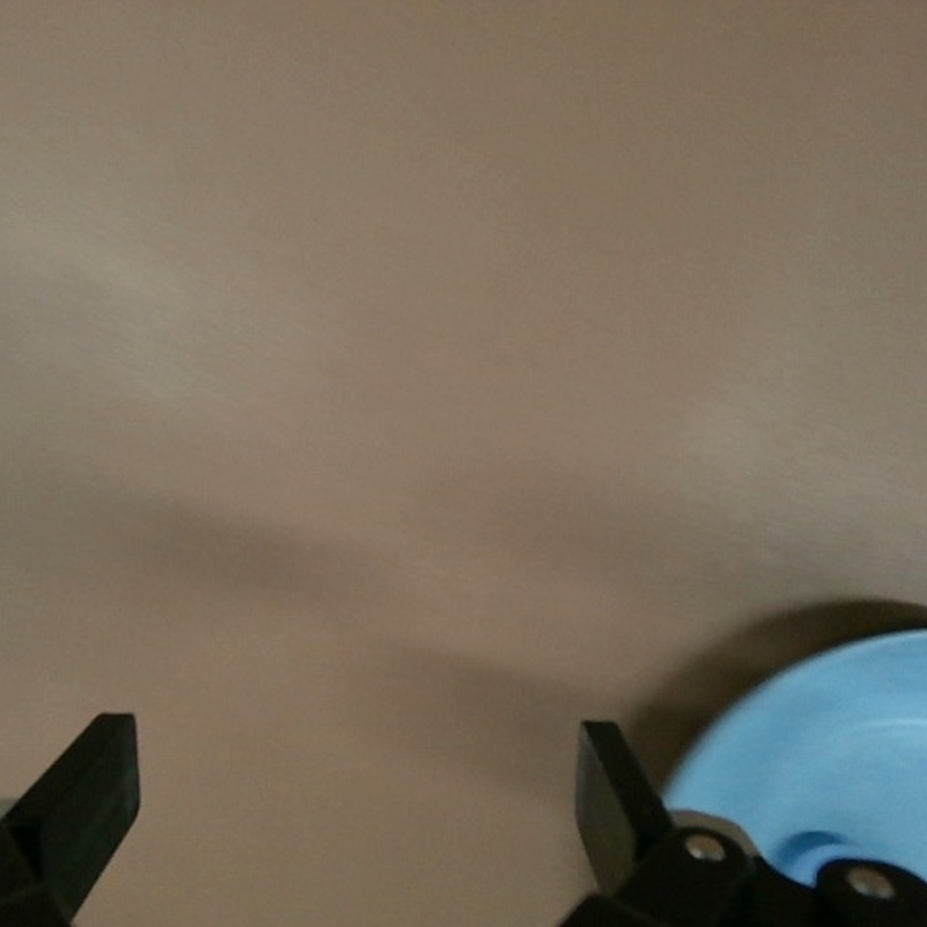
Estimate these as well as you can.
the blue plate at (873,752) ahead of fingertips along the tool axis:
91 mm
the blue plate at (873,752) left/right of gripper:
Right
